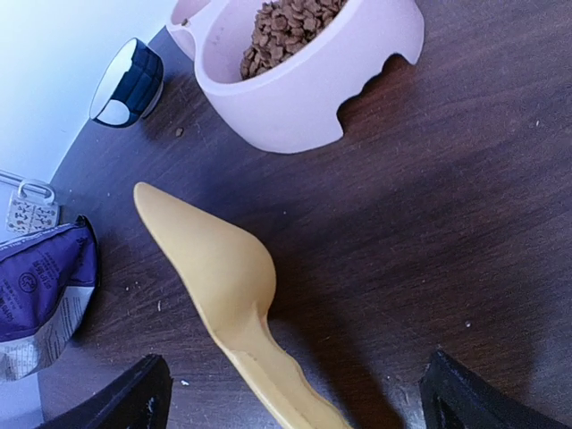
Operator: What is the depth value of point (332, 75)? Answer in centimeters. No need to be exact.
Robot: 14 cm
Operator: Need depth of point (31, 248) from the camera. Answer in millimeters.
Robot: 249 mm
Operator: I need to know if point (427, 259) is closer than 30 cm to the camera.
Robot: Yep
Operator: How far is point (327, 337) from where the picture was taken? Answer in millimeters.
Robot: 145 mm
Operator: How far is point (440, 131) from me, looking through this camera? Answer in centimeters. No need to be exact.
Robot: 14 cm
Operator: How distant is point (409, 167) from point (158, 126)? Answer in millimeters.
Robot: 275 mm
